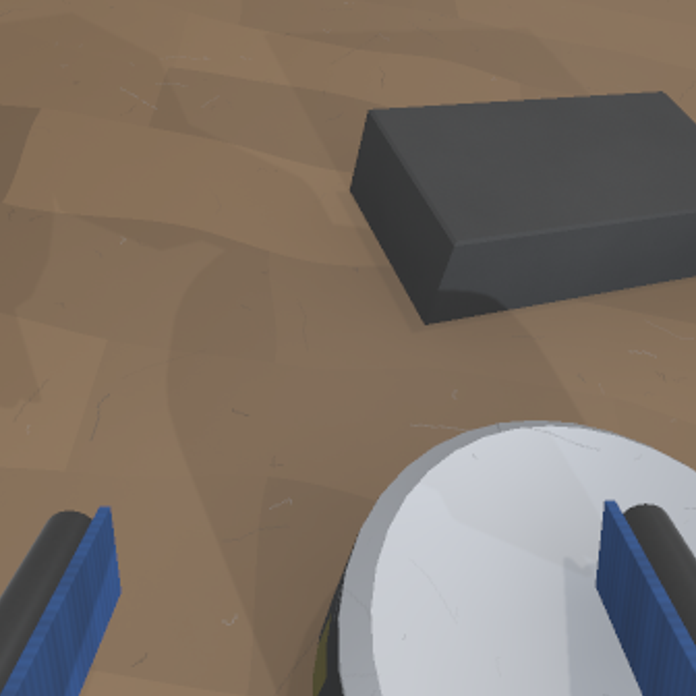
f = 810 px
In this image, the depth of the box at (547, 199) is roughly 20.1 centimetres.
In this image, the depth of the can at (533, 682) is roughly 11.6 centimetres.
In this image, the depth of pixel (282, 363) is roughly 19.0 centimetres.
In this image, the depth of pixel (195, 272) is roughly 20.4 centimetres.
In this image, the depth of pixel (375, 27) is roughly 30.2 centimetres.
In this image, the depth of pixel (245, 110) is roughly 25.2 centimetres.
